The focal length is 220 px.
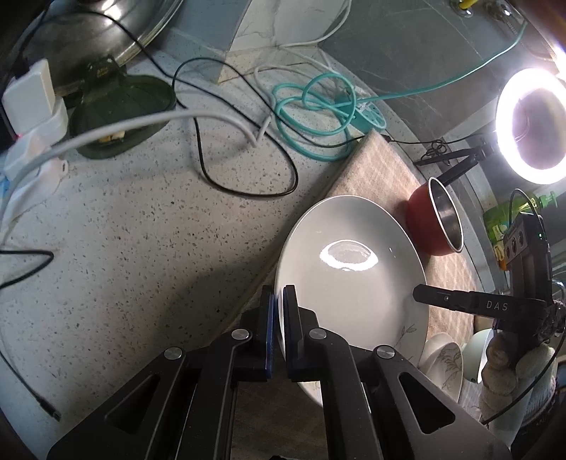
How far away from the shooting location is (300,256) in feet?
0.492

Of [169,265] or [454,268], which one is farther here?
[454,268]

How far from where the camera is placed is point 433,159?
0.389 metres

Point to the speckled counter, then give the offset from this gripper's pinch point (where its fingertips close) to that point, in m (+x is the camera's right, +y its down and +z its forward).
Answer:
[142, 248], offset (-0.112, -0.024, 0.022)

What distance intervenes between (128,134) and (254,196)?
5.82 inches

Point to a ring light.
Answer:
(530, 124)

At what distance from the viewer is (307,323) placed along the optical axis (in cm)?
8.7

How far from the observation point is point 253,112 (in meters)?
0.254

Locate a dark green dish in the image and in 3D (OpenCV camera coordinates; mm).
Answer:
[120, 117], at (-166, -124, 158)

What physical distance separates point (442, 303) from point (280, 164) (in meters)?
0.227

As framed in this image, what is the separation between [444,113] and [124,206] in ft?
1.919

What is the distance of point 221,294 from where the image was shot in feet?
0.557

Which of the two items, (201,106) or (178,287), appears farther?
(201,106)

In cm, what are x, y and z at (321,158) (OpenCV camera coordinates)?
(5.5, -10.1, 27.1)

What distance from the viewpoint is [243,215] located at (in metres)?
0.202

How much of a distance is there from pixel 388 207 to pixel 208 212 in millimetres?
216

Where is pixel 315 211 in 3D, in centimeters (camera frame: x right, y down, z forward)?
(2.5, -1.7, 15.1)

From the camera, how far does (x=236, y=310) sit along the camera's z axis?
6.05 inches

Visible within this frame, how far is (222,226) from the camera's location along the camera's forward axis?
189 millimetres

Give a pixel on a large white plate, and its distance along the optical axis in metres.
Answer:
(354, 283), 0.177 metres

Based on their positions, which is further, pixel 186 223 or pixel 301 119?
pixel 301 119
